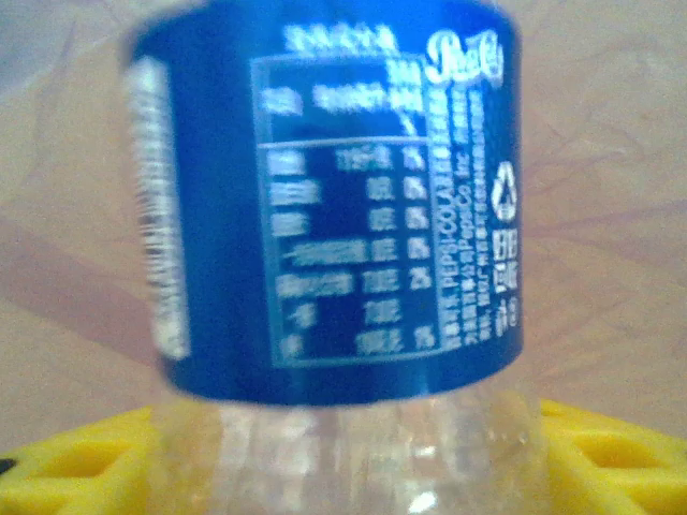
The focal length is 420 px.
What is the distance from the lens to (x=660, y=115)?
42.4 cm

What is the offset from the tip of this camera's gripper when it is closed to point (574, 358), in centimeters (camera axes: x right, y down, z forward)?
(18.0, 4.6, 23.6)

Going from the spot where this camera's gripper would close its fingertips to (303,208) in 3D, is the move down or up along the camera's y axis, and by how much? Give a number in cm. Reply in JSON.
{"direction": "up", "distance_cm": 4.2}

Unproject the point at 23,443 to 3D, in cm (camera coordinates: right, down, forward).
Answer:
(-24.1, 14.0, 31.4)

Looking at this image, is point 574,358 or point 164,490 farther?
point 574,358

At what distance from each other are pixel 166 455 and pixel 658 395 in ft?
1.220

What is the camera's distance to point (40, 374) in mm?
333

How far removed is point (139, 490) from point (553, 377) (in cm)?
33.0

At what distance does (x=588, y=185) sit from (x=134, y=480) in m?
0.431

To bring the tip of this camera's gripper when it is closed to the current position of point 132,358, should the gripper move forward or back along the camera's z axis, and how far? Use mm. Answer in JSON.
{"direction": "forward", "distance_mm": 242}

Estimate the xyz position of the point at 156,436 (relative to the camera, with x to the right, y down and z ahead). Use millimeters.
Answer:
(-32, 31, 72)

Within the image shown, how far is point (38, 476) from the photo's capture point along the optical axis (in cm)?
6.0

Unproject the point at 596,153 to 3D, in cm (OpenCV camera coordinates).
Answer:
(24.4, -9.9, 40.4)

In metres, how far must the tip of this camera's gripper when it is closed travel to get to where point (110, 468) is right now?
0.048

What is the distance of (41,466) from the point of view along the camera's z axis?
2.49 inches

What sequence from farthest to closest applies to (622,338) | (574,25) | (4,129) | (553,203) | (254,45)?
(553,203)
(622,338)
(574,25)
(4,129)
(254,45)

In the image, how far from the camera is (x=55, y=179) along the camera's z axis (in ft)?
1.054

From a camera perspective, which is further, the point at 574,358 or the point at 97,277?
the point at 97,277

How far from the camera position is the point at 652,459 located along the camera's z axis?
2.54 inches

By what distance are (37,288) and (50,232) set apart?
1.94 inches

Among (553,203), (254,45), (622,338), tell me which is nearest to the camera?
(254,45)

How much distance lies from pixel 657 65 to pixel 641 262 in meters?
0.177

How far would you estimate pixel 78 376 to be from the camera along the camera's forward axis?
332 mm

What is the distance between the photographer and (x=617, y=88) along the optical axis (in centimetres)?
38.6

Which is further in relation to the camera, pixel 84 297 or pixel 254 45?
pixel 84 297

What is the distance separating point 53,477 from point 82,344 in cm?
33.2

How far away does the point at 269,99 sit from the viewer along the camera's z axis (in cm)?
6.4
